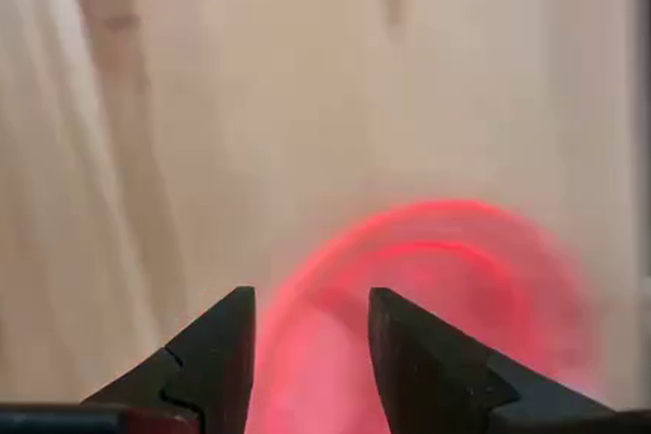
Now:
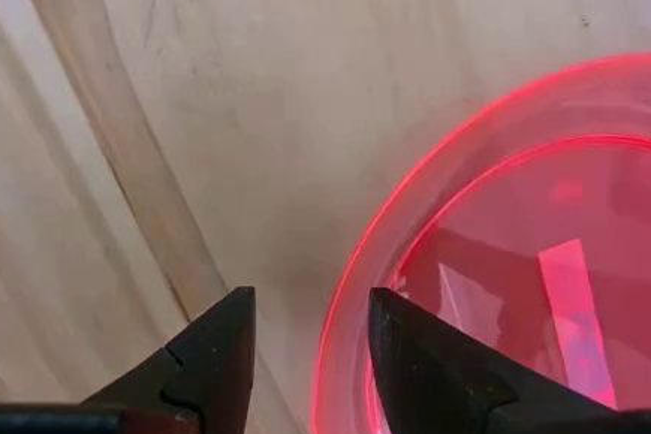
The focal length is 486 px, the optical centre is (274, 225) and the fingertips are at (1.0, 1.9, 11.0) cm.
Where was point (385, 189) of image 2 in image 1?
[309, 256]
